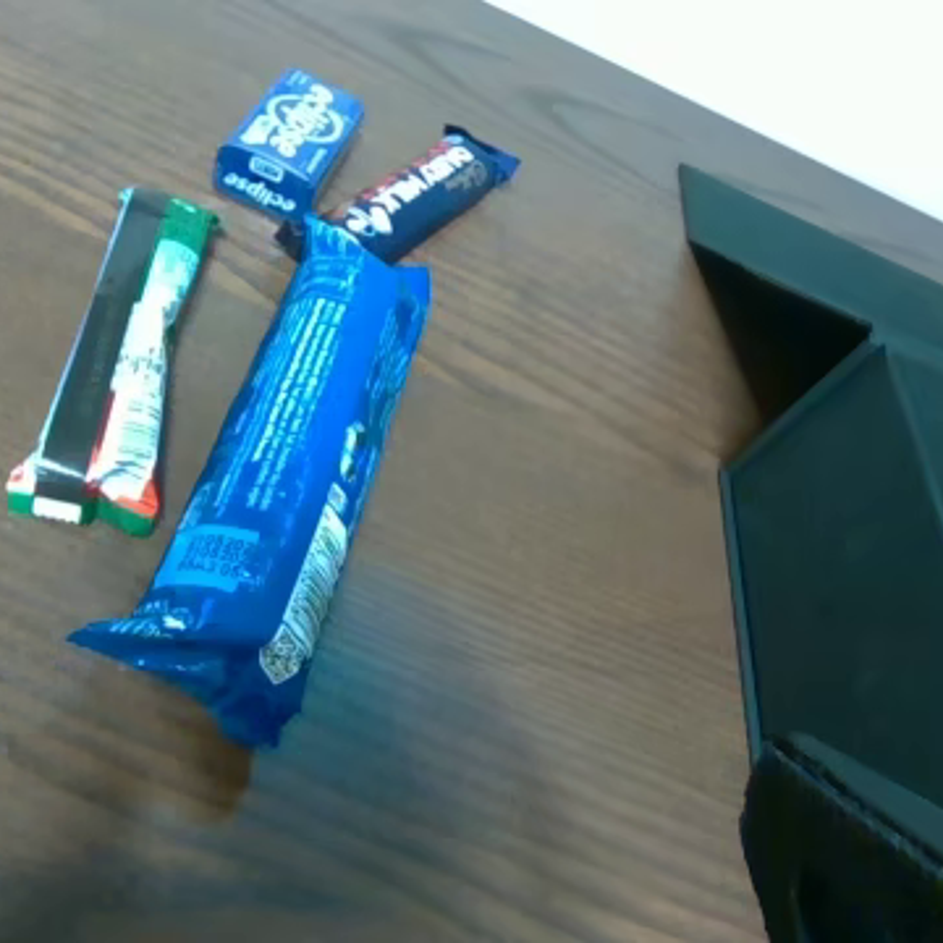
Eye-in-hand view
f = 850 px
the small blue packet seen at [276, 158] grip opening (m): 0.038
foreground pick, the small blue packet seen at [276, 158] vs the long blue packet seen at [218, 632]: long blue packet
